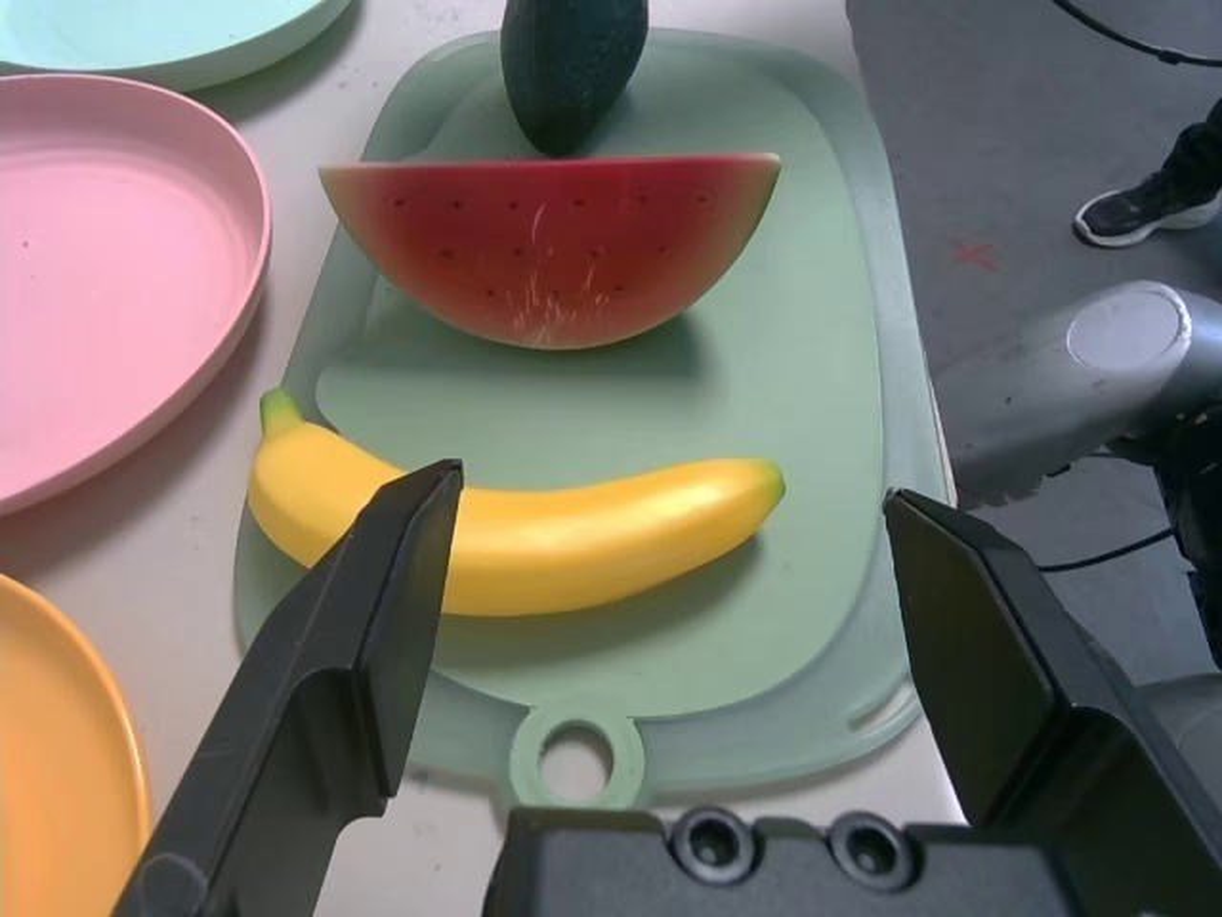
<question>The curved yellow banana at (x=537, y=553) doesn't move. Which way, right or left, does the round yellow-orange plastic plate at (x=73, y=791) need to travel in the image to reach it?
[a] left
[b] right</question>
<answer>[b] right</answer>
<question>Is the watermelon wedge at (x=545, y=253) less wide than 8 centimetres?
[a] No
[b] Yes</question>
<answer>[b] Yes</answer>
<question>For reaching the watermelon wedge at (x=545, y=253), does the curved yellow banana at (x=537, y=553) go up or down in the picture?
[a] down
[b] up</question>
<answer>[b] up</answer>
<question>Up or down in the image: which way must the round yellow-orange plastic plate at (x=73, y=791) move to reach the curved yellow banana at (x=537, y=553)?
[a] up
[b] down</question>
<answer>[a] up</answer>
